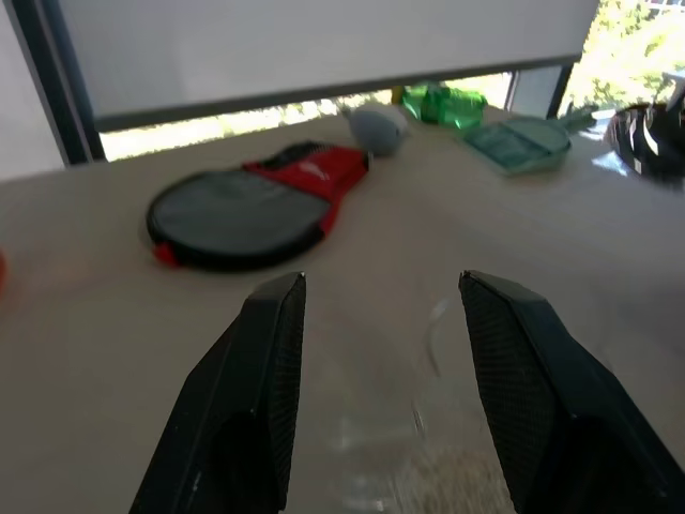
Behind point (207, 363), at a greater camera distance, sits point (10, 38), by 519 mm.
Given point (178, 90) and the teal scoop at (521, 145), the farther one from the lens is point (178, 90).
The depth of point (11, 26) is 583 mm.
Measured from the camera, point (165, 71) is 704 mm away.
Point (270, 171) has a depth from the camera of 495 mm.
The range from the camera to point (258, 343) is 68 mm.
A straight line from the teal scoop at (521, 145) to point (11, 26) would be 745 mm long.
